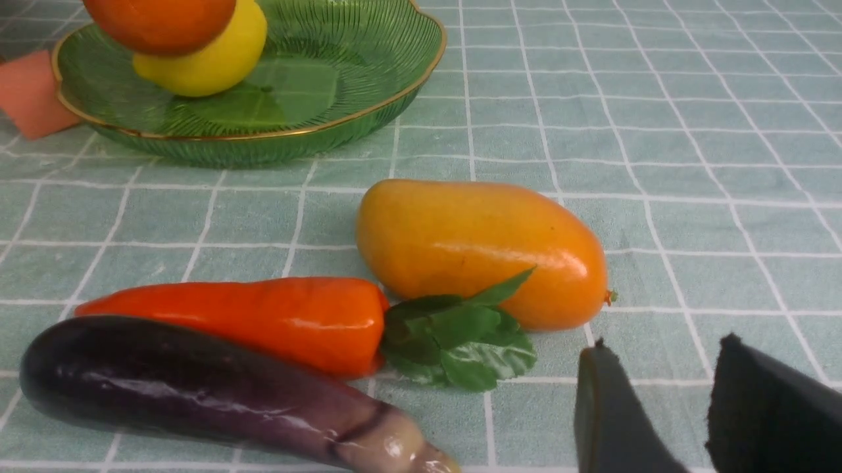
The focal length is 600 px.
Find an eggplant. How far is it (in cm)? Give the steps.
Pixel: (135, 373)
Edge pixels: (22, 357), (414, 422)
Apparent size = √((414 - 22)² + (422 - 357)²) = 397 px
Actual size ≈ 14.4 cm
Distance from the camera = focal length × actual size / apparent size = 600 × 14.4 / 397 = 21.8 cm
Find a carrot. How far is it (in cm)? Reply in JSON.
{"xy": [305, 319], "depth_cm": 23.5}
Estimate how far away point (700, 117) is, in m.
0.423
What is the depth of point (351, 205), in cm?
33.8
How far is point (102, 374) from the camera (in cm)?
20.9
